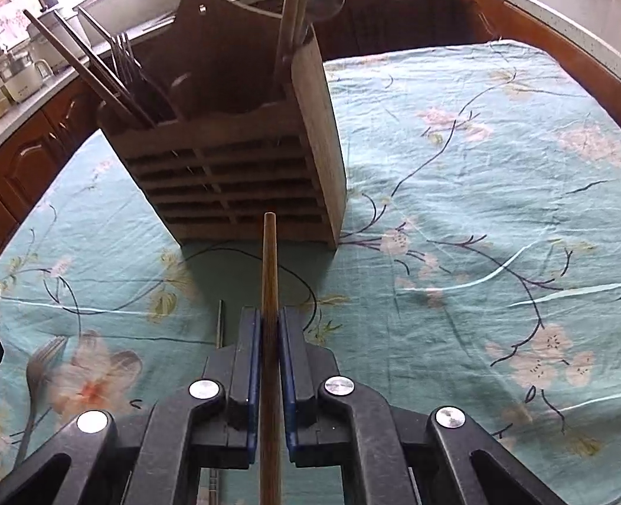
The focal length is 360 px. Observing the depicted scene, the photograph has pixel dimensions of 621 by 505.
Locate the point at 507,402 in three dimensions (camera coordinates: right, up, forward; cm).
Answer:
(10.0, -7.5, 15.1)

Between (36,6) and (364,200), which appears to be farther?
(36,6)

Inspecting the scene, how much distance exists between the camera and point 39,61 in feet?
3.208

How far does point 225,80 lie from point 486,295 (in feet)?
0.688

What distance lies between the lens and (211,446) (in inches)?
2.58

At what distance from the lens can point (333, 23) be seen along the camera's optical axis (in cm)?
95.4

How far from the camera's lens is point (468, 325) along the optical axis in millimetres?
184

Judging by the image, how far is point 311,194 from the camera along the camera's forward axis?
8.27 inches

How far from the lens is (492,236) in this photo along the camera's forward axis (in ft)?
0.706

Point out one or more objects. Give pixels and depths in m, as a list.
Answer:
- darker chopstick [270,266]: 0.134 m

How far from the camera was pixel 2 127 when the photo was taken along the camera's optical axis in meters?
0.790

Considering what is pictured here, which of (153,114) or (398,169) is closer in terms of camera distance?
(153,114)

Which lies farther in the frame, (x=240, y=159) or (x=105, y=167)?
(x=105, y=167)

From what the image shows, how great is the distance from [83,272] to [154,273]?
0.088m

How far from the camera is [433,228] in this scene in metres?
0.232

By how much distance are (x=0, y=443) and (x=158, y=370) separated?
0.537 ft

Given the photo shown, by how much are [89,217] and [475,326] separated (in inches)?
14.88

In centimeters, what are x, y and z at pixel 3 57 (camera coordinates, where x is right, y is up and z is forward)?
(-136.5, 86.7, 101.5)
